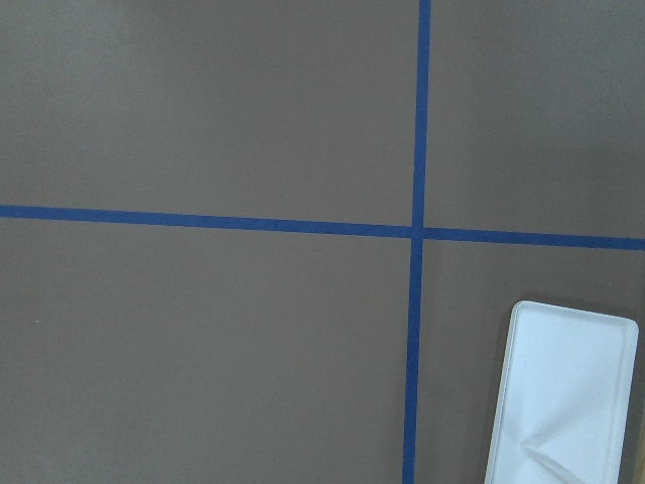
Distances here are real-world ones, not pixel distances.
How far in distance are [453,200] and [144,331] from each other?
0.911 feet

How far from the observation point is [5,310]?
1.243ft

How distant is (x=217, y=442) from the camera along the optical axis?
38.0 cm

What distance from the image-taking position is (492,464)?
1.254 feet

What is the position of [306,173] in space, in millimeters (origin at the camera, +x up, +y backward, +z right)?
(59, -393, -13)

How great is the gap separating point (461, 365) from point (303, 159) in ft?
0.71

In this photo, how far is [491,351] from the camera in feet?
1.28

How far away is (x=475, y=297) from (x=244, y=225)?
20.2 centimetres

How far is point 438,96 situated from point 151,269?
0.28 m

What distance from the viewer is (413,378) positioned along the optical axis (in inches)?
15.28

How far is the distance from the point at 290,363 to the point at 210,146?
0.19 metres

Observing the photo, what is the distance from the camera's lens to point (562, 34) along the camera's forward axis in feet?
1.34

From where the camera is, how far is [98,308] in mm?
382

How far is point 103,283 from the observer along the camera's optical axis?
1.256ft

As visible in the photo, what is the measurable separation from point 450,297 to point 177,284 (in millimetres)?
227

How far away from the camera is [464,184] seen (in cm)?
39.8

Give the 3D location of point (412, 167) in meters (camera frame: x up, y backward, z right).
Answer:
(0.065, -0.397, 0.076)

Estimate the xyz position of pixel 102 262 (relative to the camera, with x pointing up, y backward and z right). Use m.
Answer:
(-0.015, -0.384, -0.180)
